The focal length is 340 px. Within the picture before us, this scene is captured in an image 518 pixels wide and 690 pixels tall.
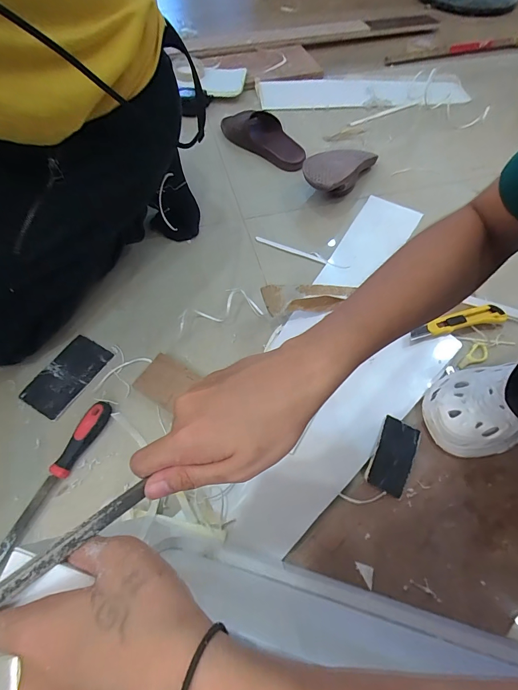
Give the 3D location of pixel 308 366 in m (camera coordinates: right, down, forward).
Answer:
(0.032, 0.014, 0.224)

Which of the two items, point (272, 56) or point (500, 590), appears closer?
point (500, 590)

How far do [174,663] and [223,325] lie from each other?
0.464 meters

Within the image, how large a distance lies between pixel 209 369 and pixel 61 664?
41.0cm

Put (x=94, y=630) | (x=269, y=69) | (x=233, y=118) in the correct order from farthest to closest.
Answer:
(x=269, y=69) → (x=233, y=118) → (x=94, y=630)

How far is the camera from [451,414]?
1.450 ft

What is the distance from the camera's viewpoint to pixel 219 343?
56.3 centimetres

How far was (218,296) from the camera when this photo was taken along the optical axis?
613 millimetres

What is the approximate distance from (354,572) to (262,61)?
51.65 inches

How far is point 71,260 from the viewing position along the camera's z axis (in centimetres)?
44.6

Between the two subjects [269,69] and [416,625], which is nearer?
[416,625]

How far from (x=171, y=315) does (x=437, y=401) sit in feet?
1.428

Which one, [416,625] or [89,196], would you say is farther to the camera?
[89,196]

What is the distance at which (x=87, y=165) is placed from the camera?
0.410 metres

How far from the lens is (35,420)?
487 mm

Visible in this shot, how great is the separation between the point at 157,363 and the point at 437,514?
1.424ft

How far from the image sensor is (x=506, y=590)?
1.289ft

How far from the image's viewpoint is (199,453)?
0.207 metres

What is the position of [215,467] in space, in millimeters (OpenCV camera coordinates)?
(-27, 76, 210)

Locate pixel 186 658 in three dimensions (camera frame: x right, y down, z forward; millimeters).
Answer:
(-29, 128, 139)

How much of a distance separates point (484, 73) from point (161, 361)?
1253 millimetres

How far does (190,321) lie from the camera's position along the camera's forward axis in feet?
1.878

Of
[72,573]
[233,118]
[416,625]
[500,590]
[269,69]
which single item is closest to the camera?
[72,573]
